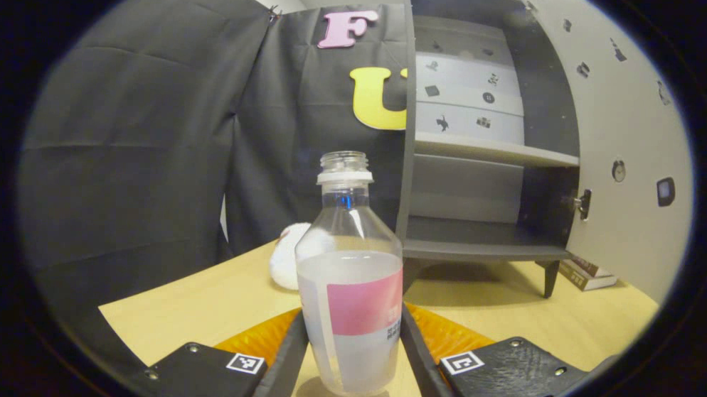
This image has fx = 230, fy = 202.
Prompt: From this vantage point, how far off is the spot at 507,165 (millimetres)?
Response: Somewhere near 550mm.

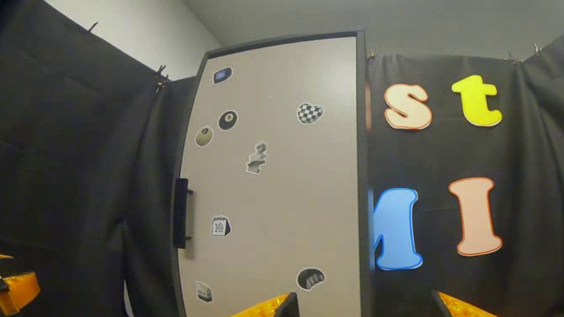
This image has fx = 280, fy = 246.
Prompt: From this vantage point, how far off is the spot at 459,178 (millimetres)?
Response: Somewhere near 800mm.

